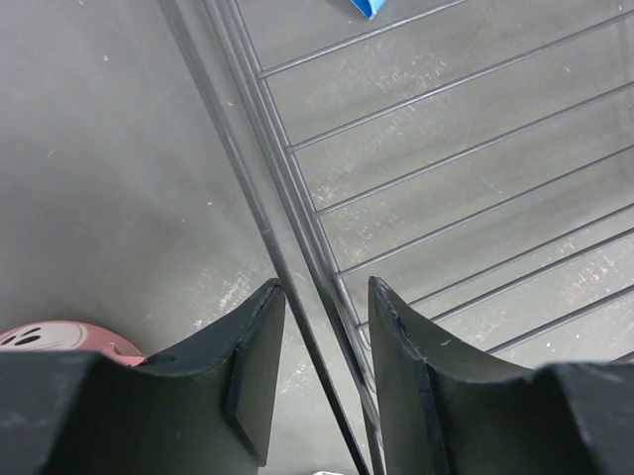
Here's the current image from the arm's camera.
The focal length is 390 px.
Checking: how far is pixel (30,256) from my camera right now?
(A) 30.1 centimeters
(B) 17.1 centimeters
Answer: (B) 17.1 centimeters
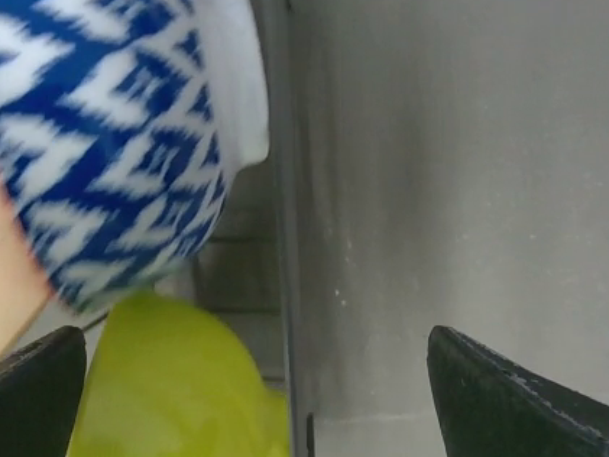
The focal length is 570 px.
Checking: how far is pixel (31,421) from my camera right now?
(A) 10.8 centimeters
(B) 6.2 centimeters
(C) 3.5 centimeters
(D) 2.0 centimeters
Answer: (A) 10.8 centimeters
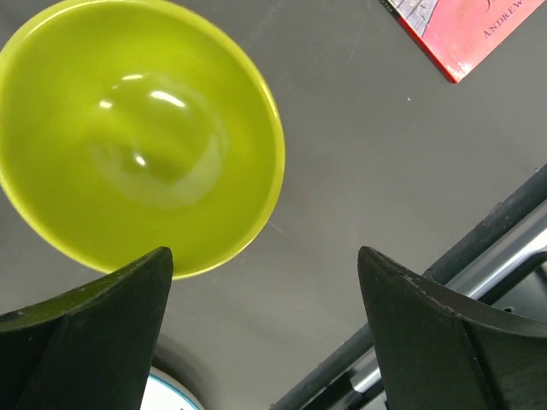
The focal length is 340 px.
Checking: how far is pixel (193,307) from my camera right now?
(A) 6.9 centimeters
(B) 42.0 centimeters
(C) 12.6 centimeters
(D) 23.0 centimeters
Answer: (D) 23.0 centimeters
